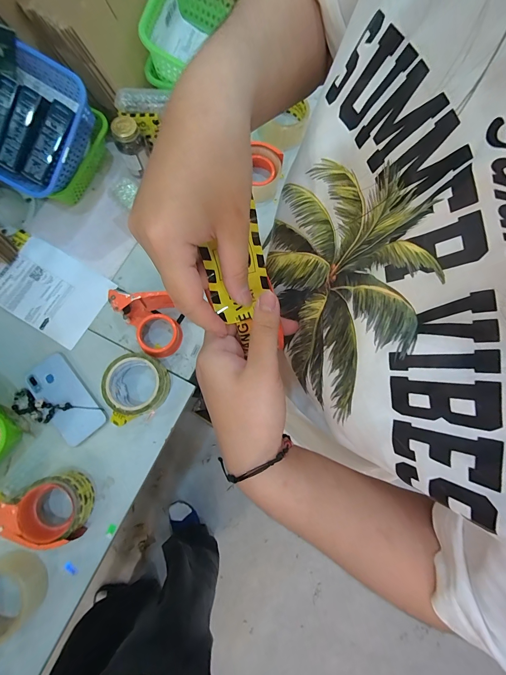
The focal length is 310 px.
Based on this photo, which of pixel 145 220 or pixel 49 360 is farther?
pixel 49 360

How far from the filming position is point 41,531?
44.9 centimetres

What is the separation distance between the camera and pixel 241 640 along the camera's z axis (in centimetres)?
105.3

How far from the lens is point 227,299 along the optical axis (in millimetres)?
231

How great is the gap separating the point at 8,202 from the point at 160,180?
0.60 metres

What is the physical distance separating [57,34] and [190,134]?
0.56 m

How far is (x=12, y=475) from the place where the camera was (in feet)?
1.67

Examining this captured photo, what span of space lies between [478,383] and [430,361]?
0.071ft

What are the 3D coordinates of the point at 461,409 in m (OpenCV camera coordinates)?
(0.096, 0.033, 0.141)

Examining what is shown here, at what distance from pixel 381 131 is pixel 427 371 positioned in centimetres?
14.6

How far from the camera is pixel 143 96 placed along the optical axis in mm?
546

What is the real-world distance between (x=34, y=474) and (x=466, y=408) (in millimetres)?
628

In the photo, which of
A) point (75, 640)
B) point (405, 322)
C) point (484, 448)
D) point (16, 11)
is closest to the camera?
point (484, 448)

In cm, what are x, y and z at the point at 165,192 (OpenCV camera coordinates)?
(-4.7, -7.9, 16.6)

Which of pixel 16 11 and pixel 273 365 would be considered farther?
pixel 16 11

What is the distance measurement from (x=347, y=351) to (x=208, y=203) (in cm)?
11.8

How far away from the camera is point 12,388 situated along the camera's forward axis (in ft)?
1.75

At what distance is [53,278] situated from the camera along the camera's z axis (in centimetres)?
57.3

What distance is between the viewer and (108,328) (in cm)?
56.4

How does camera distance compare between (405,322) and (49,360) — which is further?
(49,360)

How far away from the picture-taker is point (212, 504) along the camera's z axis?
1172 millimetres

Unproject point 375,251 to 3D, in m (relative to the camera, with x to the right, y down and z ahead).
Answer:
(0.075, -0.053, 0.188)

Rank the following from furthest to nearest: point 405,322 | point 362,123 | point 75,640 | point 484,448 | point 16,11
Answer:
point 75,640, point 16,11, point 362,123, point 405,322, point 484,448
